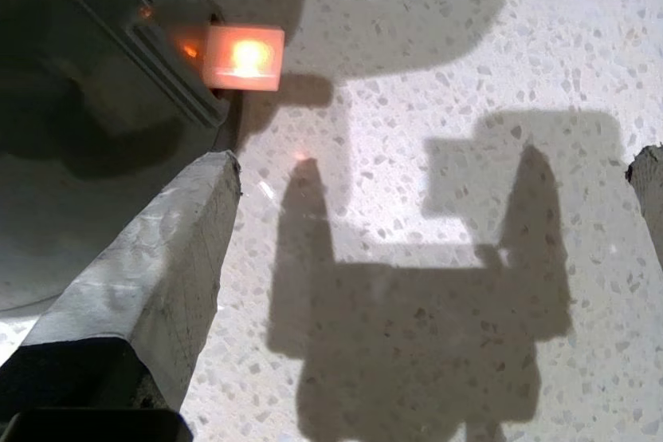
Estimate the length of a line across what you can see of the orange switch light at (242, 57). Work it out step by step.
Physical span: about 1.8 cm
Edge pixels: (240, 89), (245, 26)
Span in the image = sqrt((245 - 240)^2 + (89 - 26)^2) = 63 px
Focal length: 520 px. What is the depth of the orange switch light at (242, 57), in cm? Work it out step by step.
Depth = focal length * physical span / span in the image = 520 * 1.8 / 63 = 14.9 cm
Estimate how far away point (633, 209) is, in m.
0.18
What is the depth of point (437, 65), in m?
0.19
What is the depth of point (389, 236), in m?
0.18
